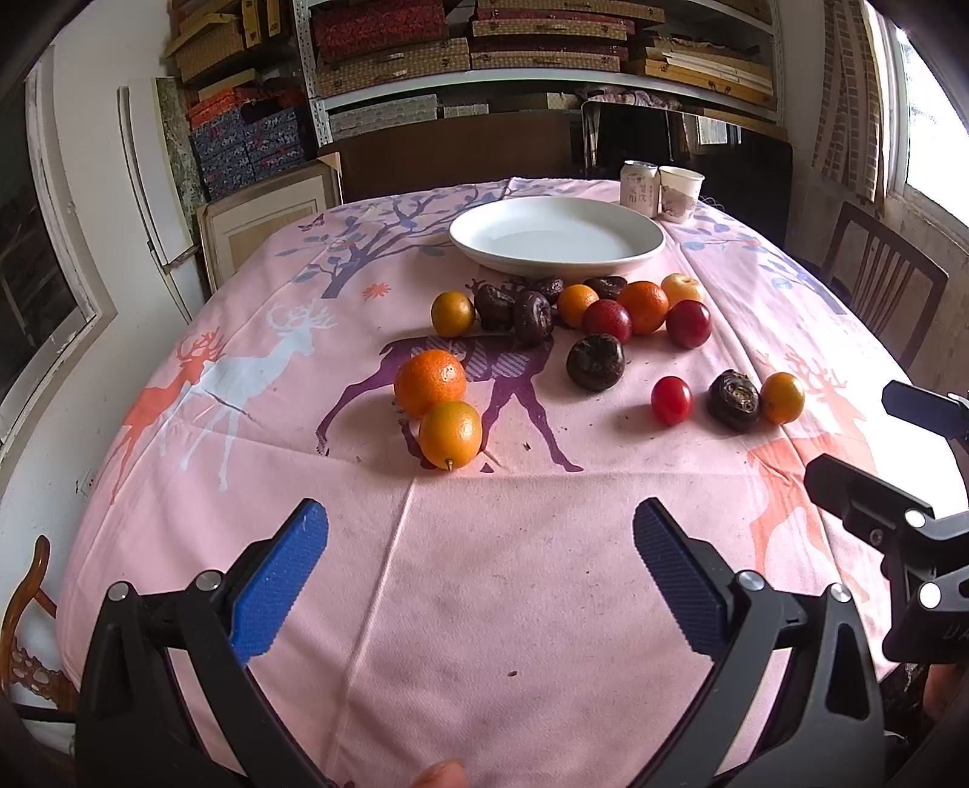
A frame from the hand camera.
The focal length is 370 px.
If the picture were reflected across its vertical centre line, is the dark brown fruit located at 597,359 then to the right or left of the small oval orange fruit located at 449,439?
left
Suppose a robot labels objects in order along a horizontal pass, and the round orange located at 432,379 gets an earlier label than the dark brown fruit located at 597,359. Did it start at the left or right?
left
